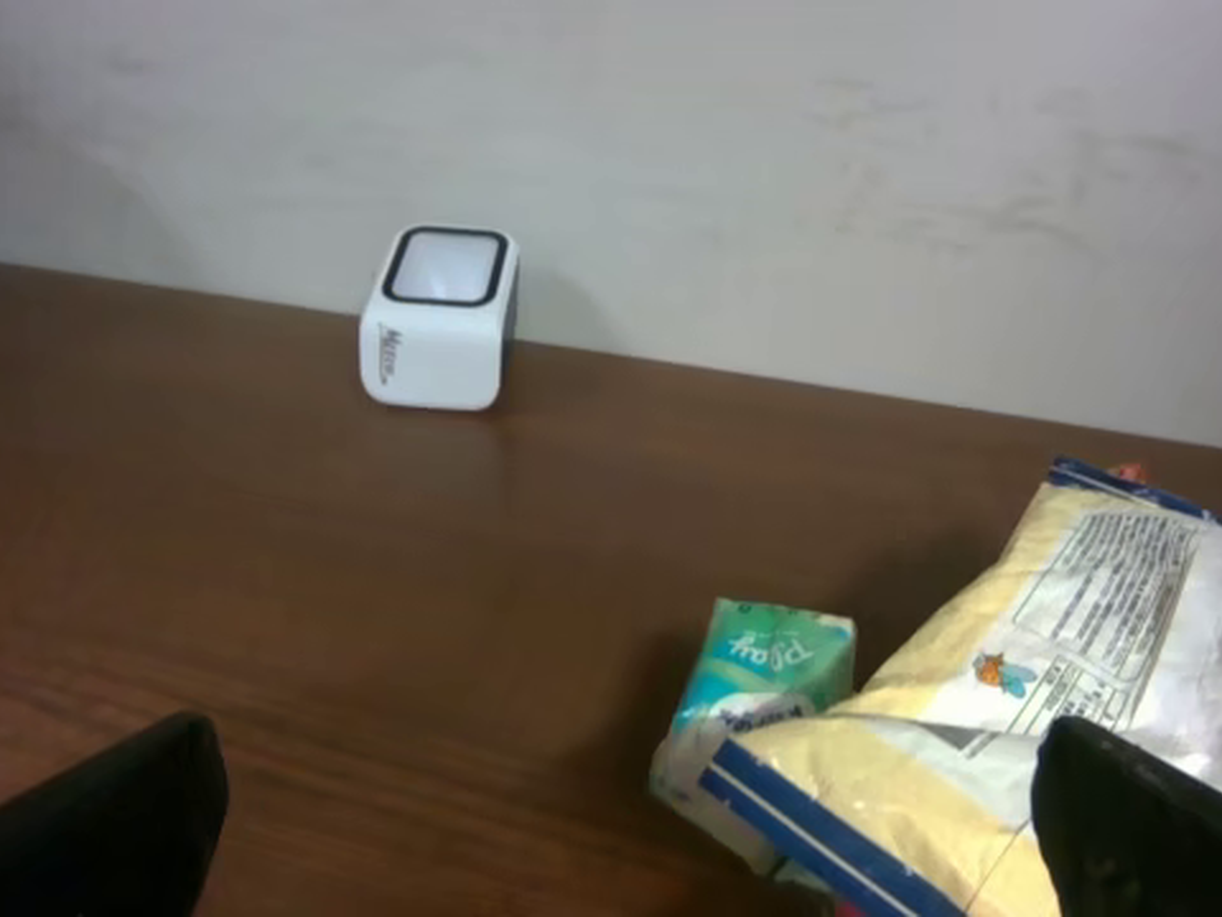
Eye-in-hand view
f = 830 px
Q: Give me the width of the scanner at (441, 317), please.
A: roughly 9.4 cm
Q: Which is more close to camera, the scanner at (441, 317) or the green packet at (765, 676)?
A: the green packet
Q: How much distance lies between the green packet at (765, 676) and the bag at (1141, 689), point to point?
A: roughly 10.6 cm
